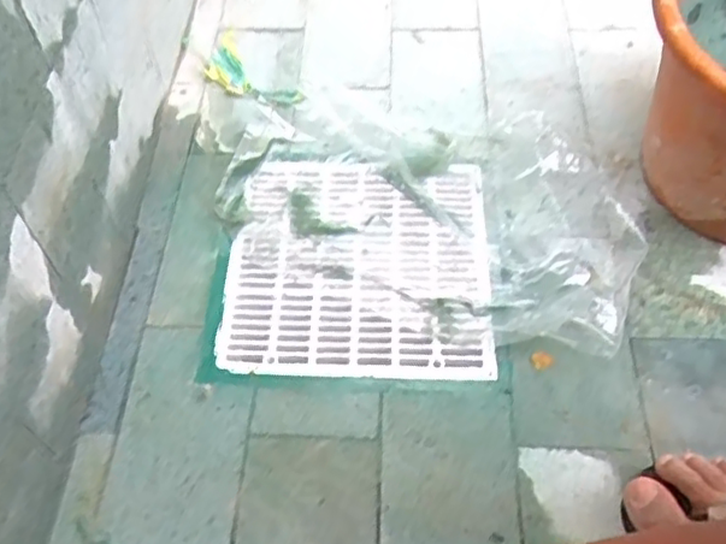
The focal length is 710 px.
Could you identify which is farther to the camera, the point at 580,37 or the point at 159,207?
the point at 580,37

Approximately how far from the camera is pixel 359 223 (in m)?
0.66

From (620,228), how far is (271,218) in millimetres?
319

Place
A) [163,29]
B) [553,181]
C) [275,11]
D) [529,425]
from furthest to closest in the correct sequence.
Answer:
[275,11] > [163,29] > [553,181] > [529,425]

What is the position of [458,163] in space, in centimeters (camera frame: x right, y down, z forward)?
(9.3, -10.6, 69.8)

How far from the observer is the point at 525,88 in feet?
2.61

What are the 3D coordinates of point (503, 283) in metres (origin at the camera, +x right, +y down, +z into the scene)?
(0.118, 0.010, 0.601)

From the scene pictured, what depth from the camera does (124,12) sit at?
63.6cm

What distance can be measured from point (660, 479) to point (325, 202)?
366mm

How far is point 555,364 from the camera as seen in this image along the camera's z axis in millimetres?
574

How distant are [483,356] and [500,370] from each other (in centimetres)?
1.7

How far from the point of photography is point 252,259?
640 mm

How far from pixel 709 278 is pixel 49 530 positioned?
560 mm

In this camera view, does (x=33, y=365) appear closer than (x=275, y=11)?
Yes

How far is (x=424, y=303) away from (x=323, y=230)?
11.9 centimetres

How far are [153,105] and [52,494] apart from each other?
39.1 cm

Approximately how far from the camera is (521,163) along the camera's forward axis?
660 mm

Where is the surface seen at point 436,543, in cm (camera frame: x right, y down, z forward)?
(5.2, 19.1, 50.4)

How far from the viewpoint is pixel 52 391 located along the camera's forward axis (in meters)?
0.51

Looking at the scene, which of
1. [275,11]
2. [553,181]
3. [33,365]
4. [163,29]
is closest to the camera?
[33,365]

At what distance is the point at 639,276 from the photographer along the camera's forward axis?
618 mm

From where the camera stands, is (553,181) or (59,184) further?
(553,181)

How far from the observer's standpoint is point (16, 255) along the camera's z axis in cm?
45.4
